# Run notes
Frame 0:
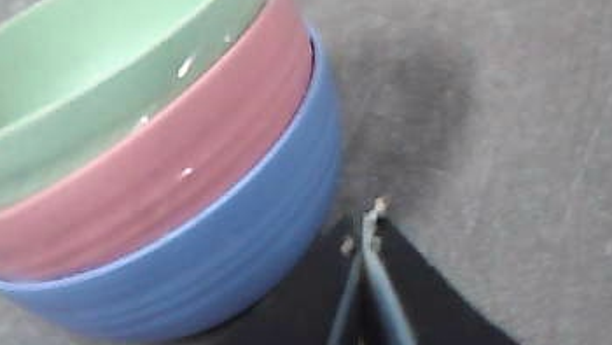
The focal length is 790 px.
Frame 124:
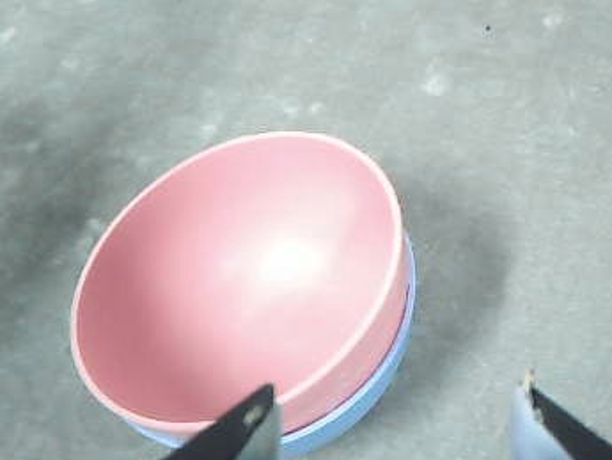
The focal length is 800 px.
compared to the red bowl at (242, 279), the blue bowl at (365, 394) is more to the right in this shot.
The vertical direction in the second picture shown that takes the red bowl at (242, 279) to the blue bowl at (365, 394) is down.
